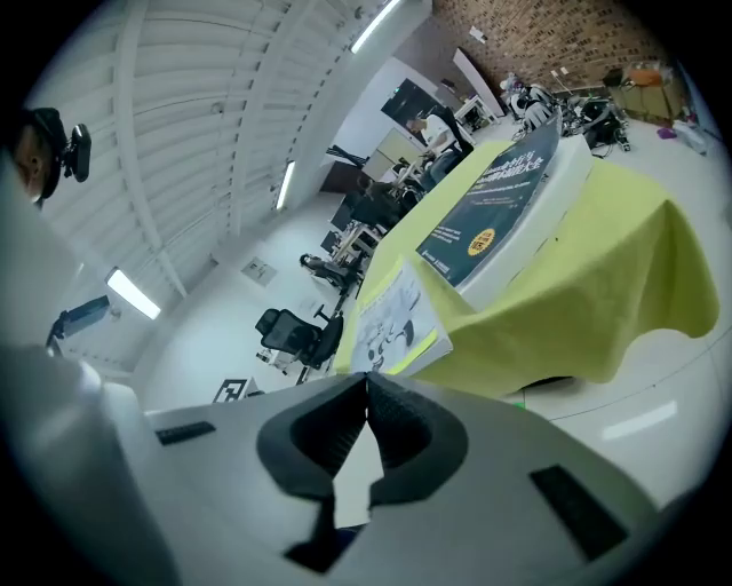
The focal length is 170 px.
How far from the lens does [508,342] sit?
0.568 feet

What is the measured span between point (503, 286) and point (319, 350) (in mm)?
1847

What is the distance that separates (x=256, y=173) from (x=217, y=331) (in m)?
2.992

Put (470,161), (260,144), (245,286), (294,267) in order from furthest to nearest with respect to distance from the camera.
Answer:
(294,267)
(245,286)
(260,144)
(470,161)

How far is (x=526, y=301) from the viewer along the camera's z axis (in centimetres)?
13.3

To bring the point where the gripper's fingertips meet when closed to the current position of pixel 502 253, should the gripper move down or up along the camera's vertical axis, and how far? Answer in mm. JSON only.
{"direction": "up", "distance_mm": 88}

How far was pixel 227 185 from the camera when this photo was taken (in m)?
2.139

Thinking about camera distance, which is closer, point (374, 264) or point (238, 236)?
point (374, 264)

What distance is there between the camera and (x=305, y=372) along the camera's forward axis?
2950 mm

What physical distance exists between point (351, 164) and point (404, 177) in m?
4.036

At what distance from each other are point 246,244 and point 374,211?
302.2 centimetres

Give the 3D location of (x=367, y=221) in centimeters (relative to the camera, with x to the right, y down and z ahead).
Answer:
(2.5, -87.9, 213.3)

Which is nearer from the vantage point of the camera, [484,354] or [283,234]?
[484,354]

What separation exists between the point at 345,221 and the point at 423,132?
212.1 cm

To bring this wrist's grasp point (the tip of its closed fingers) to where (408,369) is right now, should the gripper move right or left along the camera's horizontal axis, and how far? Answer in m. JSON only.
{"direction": "right", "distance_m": 0.062}

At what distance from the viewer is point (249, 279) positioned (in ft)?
10.179

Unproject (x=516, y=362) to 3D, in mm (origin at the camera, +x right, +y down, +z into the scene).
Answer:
(219, 105, 195)

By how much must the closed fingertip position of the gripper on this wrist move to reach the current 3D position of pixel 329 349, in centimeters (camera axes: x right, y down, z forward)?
(-34.2, 52.9, 151.8)

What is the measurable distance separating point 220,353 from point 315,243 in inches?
121.90

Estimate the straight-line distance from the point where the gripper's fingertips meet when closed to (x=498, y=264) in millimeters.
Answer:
161

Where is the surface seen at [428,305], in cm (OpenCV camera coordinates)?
(9.0, 2.1, 24.0)

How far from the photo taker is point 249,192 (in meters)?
2.784

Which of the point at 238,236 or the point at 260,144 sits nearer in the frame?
the point at 260,144

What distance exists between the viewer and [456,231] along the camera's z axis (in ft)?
0.733

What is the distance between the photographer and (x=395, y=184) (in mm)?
2128

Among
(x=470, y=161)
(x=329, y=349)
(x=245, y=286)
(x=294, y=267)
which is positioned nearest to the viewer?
(x=470, y=161)

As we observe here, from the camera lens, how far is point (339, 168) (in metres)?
4.839
